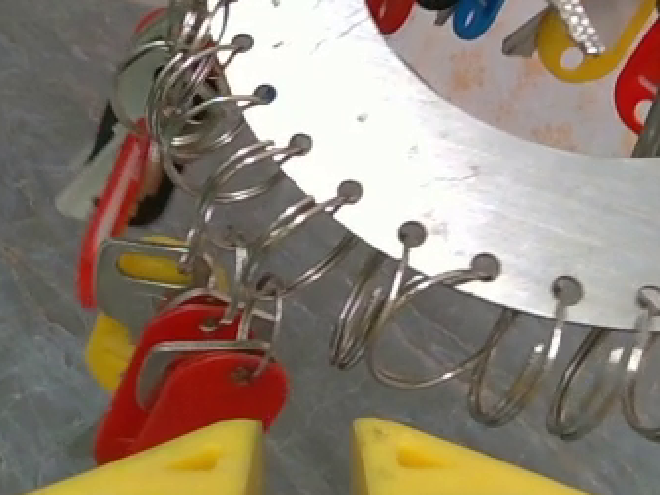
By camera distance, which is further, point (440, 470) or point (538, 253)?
point (538, 253)

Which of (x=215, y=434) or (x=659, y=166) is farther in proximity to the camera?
(x=659, y=166)

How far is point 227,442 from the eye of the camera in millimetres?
85

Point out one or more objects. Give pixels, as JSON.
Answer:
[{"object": "keyring", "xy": [460, 154]}]

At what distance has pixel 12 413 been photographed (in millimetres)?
310

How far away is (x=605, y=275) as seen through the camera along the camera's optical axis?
10.9 centimetres

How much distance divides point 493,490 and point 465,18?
0.158 metres

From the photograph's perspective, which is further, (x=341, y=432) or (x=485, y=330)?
(x=485, y=330)

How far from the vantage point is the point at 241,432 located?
88mm

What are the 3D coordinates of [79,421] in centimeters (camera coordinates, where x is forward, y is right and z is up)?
(32.2, -10.3, -7.1)

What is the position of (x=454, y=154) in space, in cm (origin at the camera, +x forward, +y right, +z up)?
(11.7, 1.9, 1.4)

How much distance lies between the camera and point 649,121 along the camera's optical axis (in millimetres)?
168

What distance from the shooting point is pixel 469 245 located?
0.112 meters

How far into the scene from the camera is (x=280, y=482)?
1.115 feet

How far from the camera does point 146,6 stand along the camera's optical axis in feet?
2.217

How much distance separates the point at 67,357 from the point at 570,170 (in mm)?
280

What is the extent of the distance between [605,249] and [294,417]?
285 millimetres
